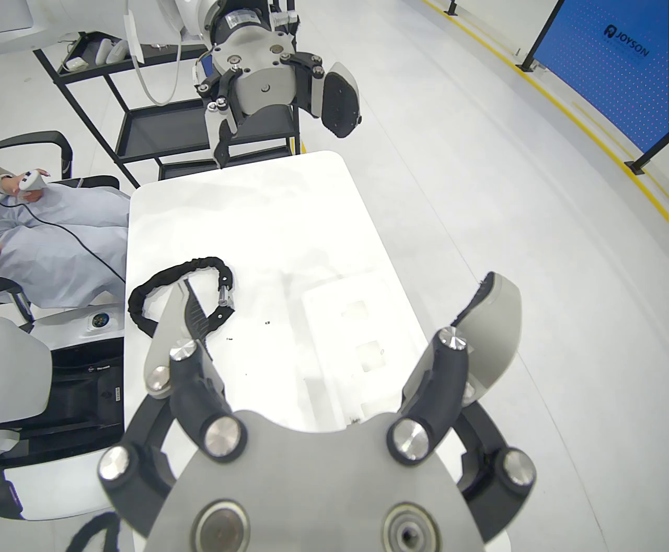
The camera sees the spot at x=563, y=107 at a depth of 203.1 centimetres.
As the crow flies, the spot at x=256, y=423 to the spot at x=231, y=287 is 51.2 centimetres.
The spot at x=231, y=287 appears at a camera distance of 53.9 centimetres.
